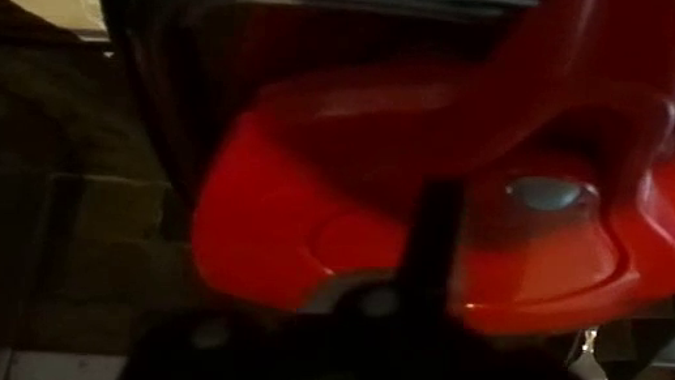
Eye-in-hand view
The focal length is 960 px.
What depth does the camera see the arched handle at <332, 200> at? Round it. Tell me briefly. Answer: It's about 22 centimeters away.
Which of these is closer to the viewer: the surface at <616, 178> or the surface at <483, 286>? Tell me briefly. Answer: The surface at <616, 178> sits closer.
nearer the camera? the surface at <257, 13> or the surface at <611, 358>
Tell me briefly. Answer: Pretty sure it's the surface at <257, 13>.
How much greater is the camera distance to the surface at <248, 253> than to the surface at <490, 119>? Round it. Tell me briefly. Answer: It's 8 centimeters deeper.
